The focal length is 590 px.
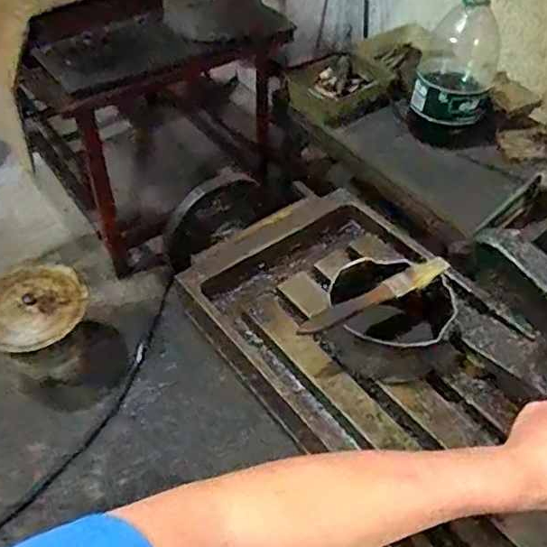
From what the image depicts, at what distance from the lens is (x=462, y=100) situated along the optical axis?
143.5 cm

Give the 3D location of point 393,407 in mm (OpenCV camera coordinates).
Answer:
(107, 120, 538)

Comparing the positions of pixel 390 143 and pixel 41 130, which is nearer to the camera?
pixel 390 143

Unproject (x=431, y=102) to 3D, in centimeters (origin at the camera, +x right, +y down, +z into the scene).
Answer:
(38.3, -41.7, 144.1)

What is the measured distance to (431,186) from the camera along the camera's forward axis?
5.325ft

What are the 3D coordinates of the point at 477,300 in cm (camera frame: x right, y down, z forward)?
(20.7, 2.7, 61.0)

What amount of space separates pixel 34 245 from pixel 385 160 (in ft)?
4.028

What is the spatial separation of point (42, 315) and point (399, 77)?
112.2cm

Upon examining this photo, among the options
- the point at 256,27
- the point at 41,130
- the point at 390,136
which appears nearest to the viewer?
the point at 256,27

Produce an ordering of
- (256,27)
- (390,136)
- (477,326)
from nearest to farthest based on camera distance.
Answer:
(477,326), (256,27), (390,136)

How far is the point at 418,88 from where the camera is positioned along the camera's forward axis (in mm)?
1433

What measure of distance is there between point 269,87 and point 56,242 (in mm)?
944

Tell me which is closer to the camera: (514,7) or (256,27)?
(256,27)

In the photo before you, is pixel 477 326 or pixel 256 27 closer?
pixel 477 326

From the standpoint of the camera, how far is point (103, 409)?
151.2 cm

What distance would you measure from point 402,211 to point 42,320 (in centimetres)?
100.1

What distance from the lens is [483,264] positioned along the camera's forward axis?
0.690 meters

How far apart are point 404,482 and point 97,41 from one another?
4.061ft

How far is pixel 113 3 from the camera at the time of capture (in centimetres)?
148.7

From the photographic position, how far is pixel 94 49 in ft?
4.344

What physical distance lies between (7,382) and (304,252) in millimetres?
1154

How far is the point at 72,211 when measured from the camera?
2014 mm

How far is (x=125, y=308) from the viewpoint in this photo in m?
1.839
